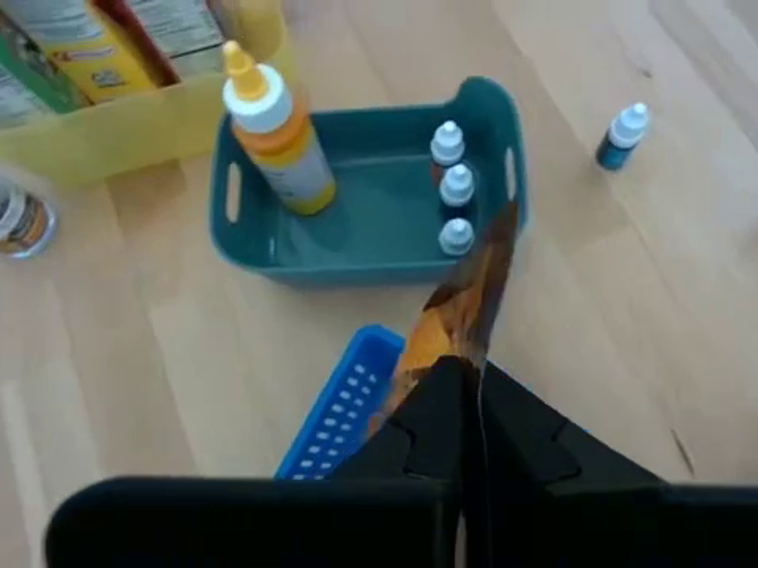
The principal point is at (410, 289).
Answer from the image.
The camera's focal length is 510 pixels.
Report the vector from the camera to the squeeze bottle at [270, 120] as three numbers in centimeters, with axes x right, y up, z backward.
[-6.3, 7.6, -22.9]

